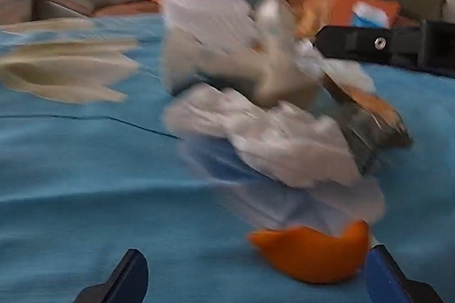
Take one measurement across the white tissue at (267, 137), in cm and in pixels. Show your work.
True span ~ 12.6 cm
Edge pixels: (171, 104), (357, 168)
Apparent span = sqrt((357 - 171)**2 + (168 - 104)**2) = 197 px
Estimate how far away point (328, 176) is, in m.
0.205
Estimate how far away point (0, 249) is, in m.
0.113
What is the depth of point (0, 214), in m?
0.127
